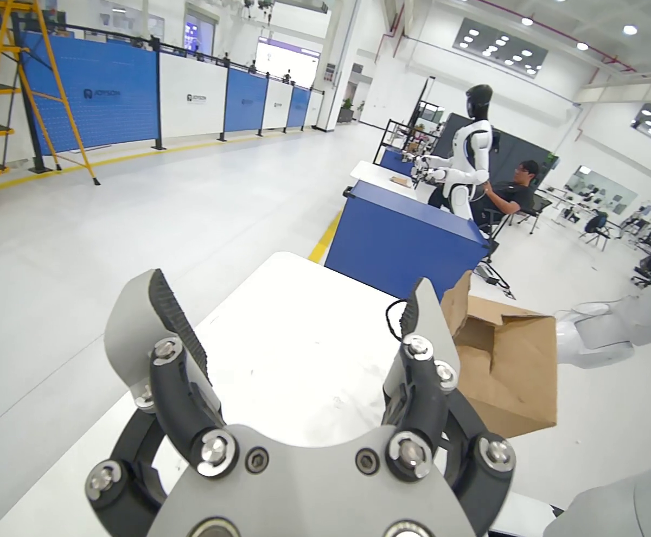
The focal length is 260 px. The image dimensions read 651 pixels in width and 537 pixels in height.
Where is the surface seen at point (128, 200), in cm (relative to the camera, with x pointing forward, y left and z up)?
(204.3, 163.6, 57.0)

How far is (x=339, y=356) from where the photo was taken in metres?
0.559

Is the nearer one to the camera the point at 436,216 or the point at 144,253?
the point at 436,216

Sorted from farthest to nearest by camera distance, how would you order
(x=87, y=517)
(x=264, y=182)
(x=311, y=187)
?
(x=311, y=187), (x=264, y=182), (x=87, y=517)

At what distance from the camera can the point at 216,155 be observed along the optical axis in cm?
358.0

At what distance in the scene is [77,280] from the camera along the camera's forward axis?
1.276 metres

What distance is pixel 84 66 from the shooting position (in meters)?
2.050

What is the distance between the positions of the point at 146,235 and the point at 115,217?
1.073ft

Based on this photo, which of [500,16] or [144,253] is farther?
[500,16]

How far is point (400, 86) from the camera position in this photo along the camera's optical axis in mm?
6613

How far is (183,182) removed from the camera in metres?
2.618

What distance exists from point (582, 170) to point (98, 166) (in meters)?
9.163

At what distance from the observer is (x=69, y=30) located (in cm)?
192.2

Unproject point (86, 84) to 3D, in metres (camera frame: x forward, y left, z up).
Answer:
(2.128, 2.163, 1.685)

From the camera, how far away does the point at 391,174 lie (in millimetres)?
2731

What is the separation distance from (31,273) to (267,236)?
1517 mm

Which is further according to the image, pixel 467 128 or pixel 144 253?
pixel 467 128

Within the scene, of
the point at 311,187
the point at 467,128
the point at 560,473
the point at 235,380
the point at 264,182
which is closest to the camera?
the point at 235,380

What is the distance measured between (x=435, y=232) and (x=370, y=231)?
0.269m

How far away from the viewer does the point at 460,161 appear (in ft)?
7.271

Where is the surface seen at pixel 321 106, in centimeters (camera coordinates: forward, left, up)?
(663.6, 8.9, 409.1)

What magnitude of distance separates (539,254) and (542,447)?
3.870 metres

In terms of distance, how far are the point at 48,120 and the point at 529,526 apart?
3.747 metres
